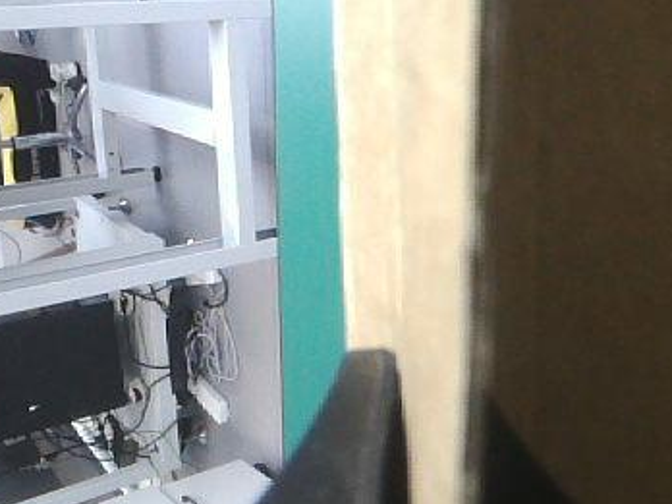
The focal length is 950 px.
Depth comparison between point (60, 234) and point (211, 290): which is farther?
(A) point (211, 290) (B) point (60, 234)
B
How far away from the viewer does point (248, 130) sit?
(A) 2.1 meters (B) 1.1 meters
A
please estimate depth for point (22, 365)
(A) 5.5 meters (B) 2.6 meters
B
